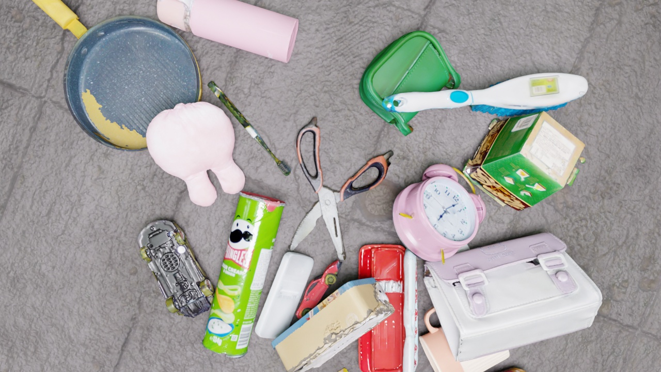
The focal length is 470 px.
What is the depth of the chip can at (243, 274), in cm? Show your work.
Edge pixels: (262, 195), (222, 353)
Physical size across the line of sight ≈ 24.3 cm
Size in pixels = √((262 − 222)² + (353 − 195)²) = 163 px
Depth = focal length × physical size / size in pixels = 470 × 24.3 / 163 = 70.1 cm
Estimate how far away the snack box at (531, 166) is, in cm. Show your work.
Edge pixels: (494, 120), (572, 184)
Physical size across the line of sight ≈ 14.5 cm
Size in pixels = √((572 − 494)² + (184 − 120)²) = 101 px
Depth = focal length × physical size / size in pixels = 470 × 14.5 / 101 = 67.5 cm
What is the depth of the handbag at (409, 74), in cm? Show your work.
Edge pixels: (373, 111), (440, 45)
Physical size across the line of sight ≈ 14.1 cm
Size in pixels = √((440 − 373)² + (111 − 45)²) = 94 px
Depth = focal length × physical size / size in pixels = 470 × 14.1 / 94 = 70.5 cm
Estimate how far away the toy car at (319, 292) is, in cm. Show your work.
Edge pixels: (339, 260), (296, 317)
Physical size across the line of sight ≈ 10.9 cm
Size in pixels = √((339 − 296)² + (317 − 260)²) = 71 px
Depth = focal length × physical size / size in pixels = 470 × 10.9 / 71 = 72.2 cm
